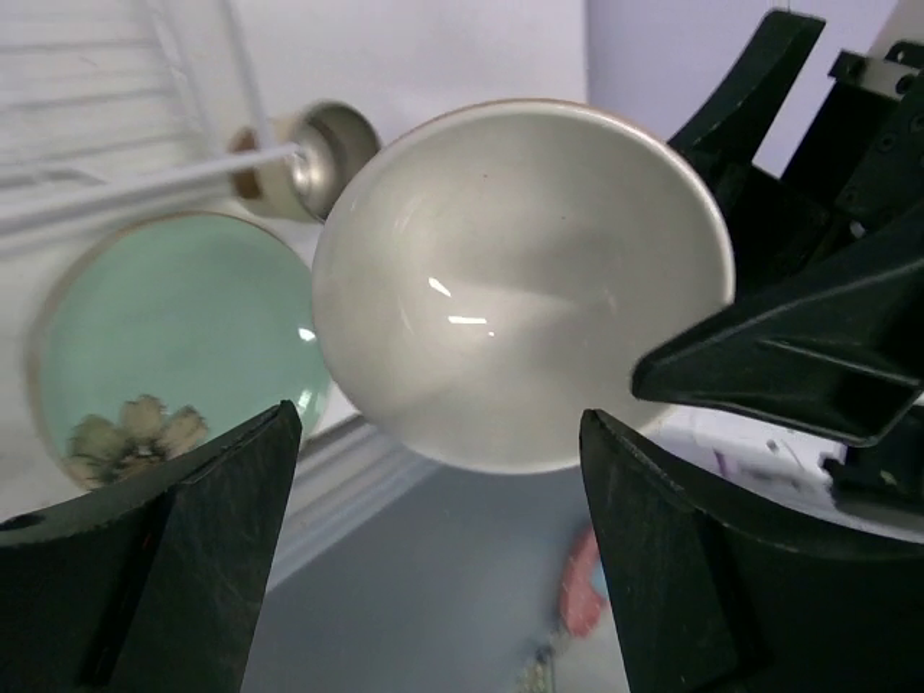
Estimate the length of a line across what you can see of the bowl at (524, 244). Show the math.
Physical size ≈ 11.4 cm
Opposite edges: (420, 454), (609, 114)
Apparent size = √((609 − 420)² + (454 − 114)²) = 389 px
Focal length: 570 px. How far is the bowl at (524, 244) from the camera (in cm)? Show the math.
Distance = focal length × physical size / apparent size = 570 × 11.4 / 389 = 16.7 cm
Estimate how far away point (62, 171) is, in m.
0.309
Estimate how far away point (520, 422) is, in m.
0.192
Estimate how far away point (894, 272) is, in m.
0.140
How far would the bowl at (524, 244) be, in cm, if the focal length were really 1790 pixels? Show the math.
Distance = focal length × physical size / apparent size = 1790 × 11.4 / 389 = 52.5 cm
